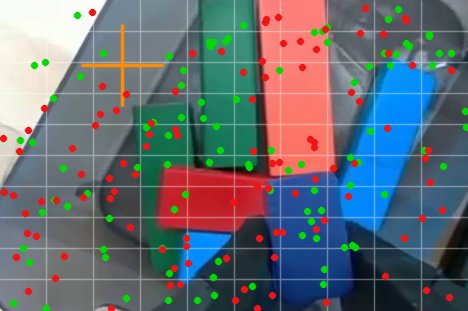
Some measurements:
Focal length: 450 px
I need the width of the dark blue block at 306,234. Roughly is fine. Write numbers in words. fifteen millimetres
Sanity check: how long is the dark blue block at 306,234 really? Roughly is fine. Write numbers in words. twenty-five millimetres
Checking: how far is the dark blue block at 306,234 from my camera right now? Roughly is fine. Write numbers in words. eighty-nine millimetres
